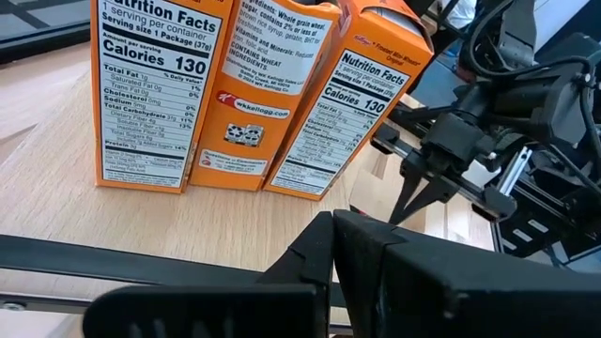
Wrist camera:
how far is it pixel (357, 173) to pixel (219, 113)
Report lengths in cm. A rough figure will do.
39 centimeters
Please identify which of pixel (379, 36) and pixel (411, 121) is nearest the camera.
Pixel (379, 36)
Distance from pixel (330, 141) to pixel (379, 36) (cm)? A rough figure will do.
6 centimeters
what is distance of pixel (531, 202) to the camera
Report lengths in cm. A rough figure will do.
69 centimeters
Could you estimate how much farther pixel (357, 173) is from the camera than pixel (330, 141) (cm)? A rough figure will do.
34 centimeters
